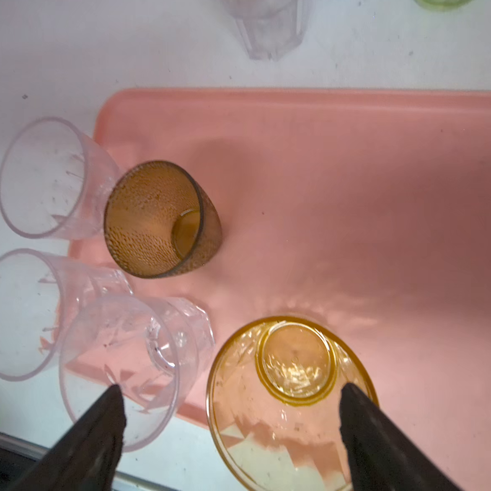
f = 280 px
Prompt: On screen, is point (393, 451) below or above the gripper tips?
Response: In the image, point (393, 451) is below the gripper tips.

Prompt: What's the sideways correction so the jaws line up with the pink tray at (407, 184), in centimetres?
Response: About 14.1 cm right, I think.

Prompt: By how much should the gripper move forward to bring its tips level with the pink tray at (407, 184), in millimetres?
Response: Roughly 146 mm ahead of the tips.

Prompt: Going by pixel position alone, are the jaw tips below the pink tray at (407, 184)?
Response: Yes.

